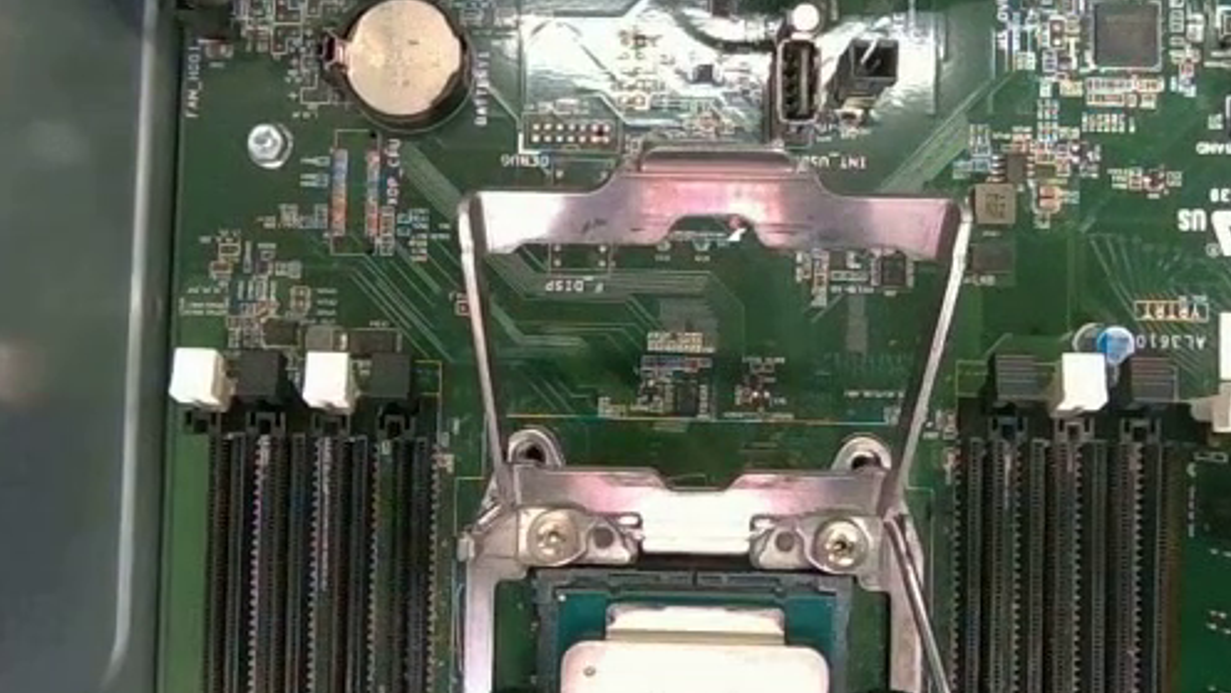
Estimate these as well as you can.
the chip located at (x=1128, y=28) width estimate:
0.011 m
